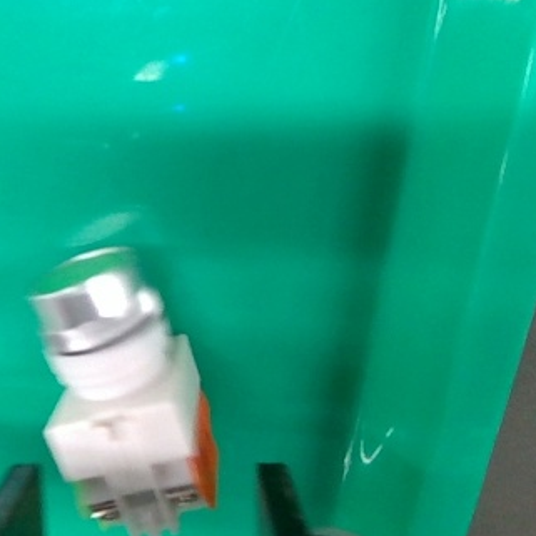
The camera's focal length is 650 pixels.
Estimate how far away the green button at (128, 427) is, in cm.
15.4
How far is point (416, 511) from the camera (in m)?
0.157
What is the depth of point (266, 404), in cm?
17.7
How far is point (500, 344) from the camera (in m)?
0.139
